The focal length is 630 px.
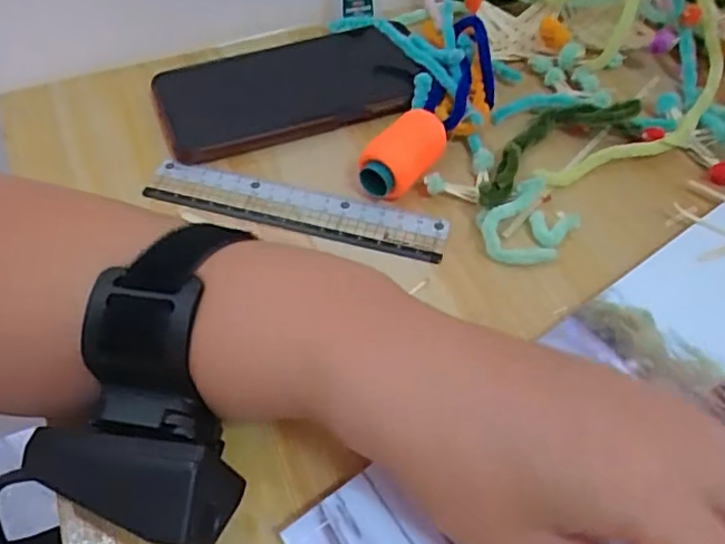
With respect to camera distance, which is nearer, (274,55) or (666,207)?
(666,207)

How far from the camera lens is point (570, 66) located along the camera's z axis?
39.0 centimetres

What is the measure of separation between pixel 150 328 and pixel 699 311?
235 millimetres

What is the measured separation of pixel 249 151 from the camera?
0.350 metres

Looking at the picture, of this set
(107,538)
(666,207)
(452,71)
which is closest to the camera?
(107,538)

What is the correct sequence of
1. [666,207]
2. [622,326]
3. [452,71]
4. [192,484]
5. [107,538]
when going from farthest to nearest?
1. [452,71]
2. [666,207]
3. [622,326]
4. [107,538]
5. [192,484]

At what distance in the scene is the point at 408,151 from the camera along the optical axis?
320 mm

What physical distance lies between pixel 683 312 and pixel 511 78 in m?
0.184

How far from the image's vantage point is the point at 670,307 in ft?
0.939

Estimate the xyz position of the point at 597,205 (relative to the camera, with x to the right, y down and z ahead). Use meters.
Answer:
(0.121, -0.034, 0.327)

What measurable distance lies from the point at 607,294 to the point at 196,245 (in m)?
0.184

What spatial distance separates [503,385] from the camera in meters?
0.185

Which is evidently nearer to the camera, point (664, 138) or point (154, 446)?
point (154, 446)

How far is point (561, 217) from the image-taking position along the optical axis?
0.321m

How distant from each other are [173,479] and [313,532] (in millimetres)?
56

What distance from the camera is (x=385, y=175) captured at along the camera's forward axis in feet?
1.033

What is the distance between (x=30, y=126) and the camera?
0.389 m

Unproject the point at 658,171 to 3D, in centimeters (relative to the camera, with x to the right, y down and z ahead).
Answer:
(16.0, -5.4, 34.2)

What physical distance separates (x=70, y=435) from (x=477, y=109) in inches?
10.21

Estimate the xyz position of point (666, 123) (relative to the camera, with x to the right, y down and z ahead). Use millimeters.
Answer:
(172, -84, 358)

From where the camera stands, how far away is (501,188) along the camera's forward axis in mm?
323

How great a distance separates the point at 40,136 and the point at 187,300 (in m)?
0.254
